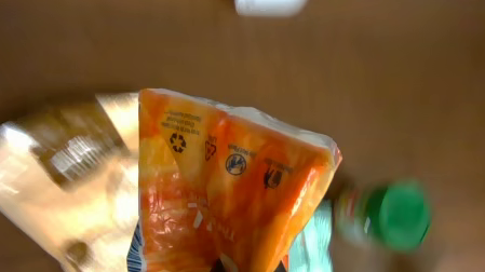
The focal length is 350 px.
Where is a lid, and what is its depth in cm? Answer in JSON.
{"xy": [398, 206], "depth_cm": 35.2}
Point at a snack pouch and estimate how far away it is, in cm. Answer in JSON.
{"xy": [234, 176], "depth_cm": 9.0}
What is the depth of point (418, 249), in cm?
46.1
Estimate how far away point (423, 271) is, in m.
0.459
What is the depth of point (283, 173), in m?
0.084
